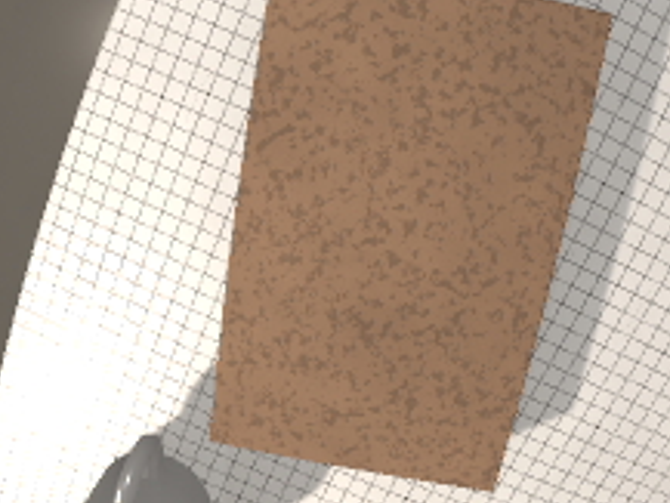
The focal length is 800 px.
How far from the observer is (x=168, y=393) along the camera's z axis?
42.7cm

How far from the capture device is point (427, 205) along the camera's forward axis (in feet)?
1.107

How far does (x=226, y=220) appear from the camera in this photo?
1.302ft

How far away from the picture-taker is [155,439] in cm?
39.1

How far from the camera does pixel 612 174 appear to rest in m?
0.371

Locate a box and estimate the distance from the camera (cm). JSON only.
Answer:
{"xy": [399, 217], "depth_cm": 34.0}
